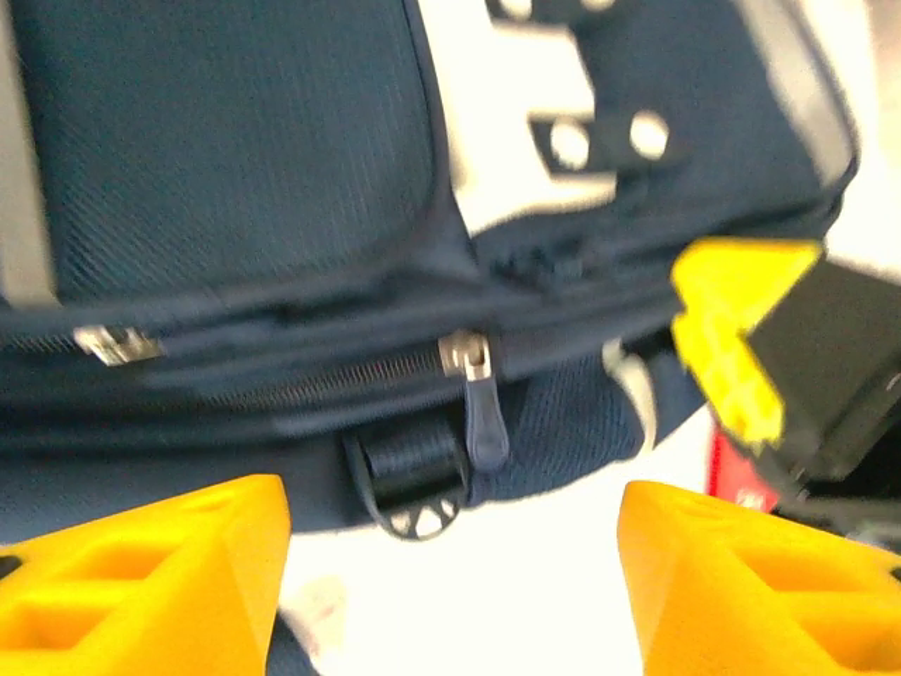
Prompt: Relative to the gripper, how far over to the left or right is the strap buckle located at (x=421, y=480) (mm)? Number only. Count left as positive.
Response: +10

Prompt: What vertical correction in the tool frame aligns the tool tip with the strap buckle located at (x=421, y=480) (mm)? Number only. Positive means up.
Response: -46

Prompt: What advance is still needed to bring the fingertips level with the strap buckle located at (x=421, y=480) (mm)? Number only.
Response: 53

